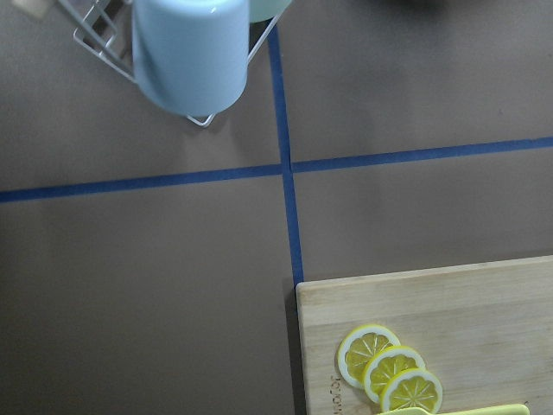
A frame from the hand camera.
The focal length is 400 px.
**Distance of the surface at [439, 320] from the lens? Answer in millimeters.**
around 364 mm

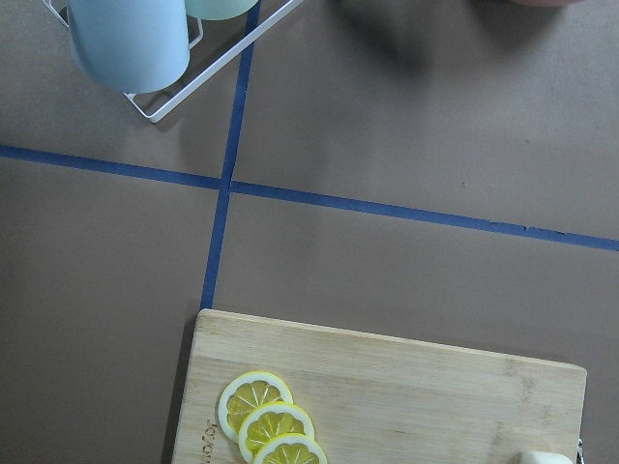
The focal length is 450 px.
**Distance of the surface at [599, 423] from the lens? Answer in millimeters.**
around 390 mm

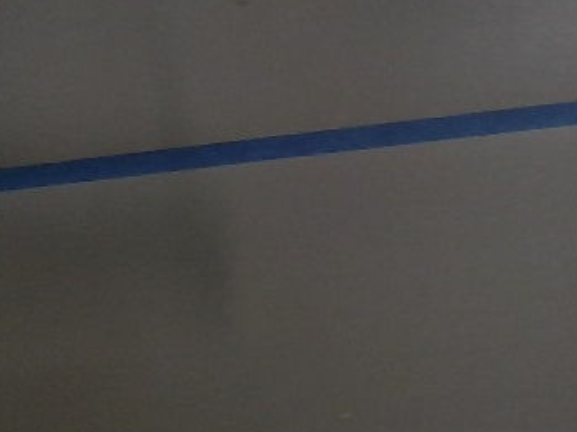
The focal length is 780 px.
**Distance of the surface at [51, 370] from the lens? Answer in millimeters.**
around 326 mm

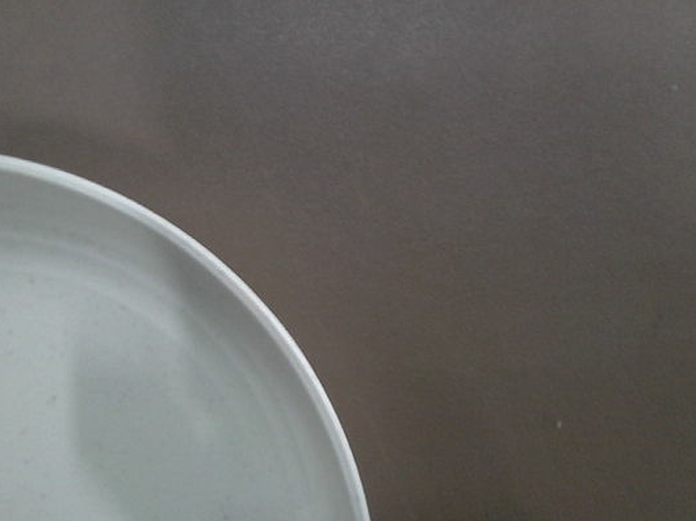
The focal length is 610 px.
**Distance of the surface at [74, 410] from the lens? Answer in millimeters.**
around 160 mm

